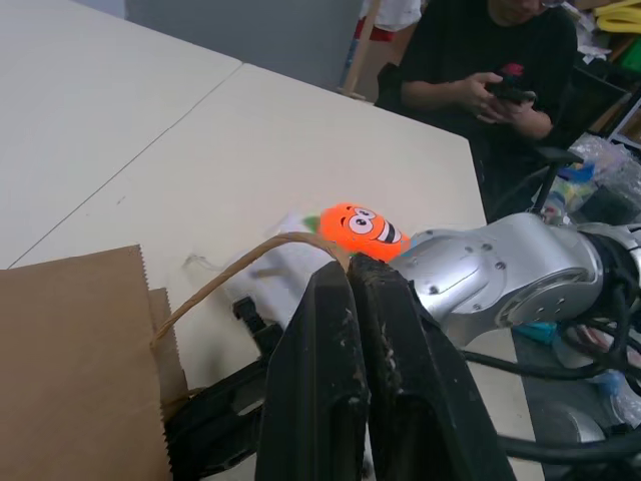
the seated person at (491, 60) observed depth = 931 mm
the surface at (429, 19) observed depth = 954 mm
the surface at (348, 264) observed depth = 92 mm
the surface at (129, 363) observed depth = 123 mm
